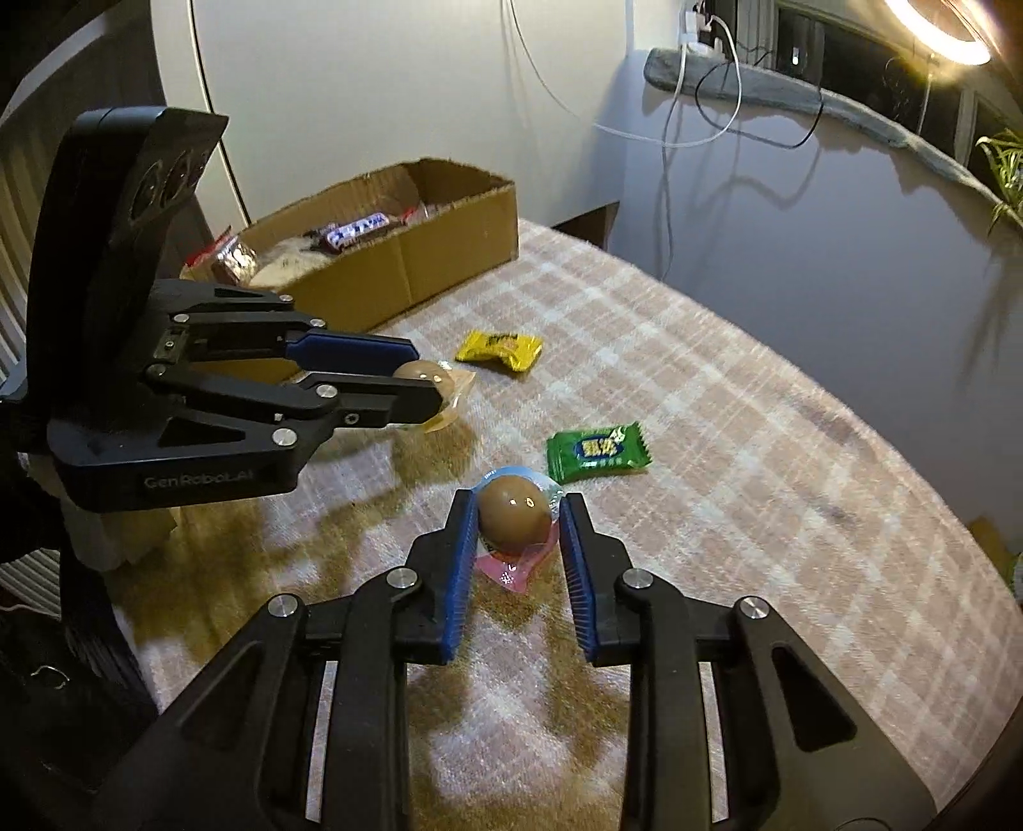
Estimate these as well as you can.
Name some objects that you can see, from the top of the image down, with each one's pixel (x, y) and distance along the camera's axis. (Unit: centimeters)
- cardboard box: [371, 283]; 22.7 cm
- yellow candy packet: [519, 352]; 21.6 cm
- green candy packet: [572, 456]; 17.6 cm

